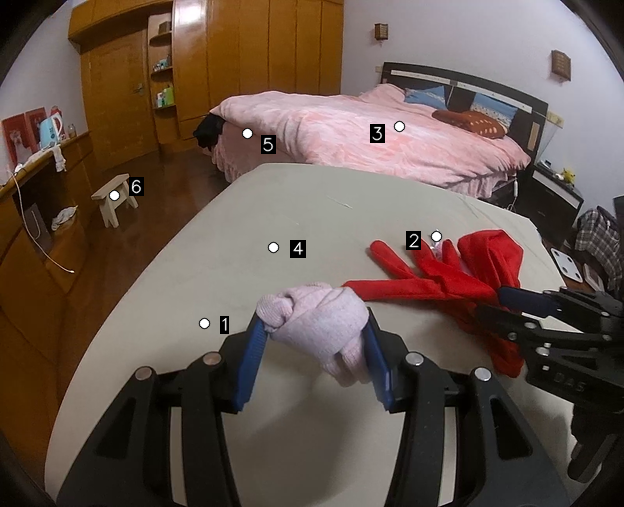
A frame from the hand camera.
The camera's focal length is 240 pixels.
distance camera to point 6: 1142 mm
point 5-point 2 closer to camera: point 2
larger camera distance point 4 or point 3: point 3
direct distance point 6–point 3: 1674 mm
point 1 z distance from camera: 179 mm
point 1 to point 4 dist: 109 mm
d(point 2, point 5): 950 mm
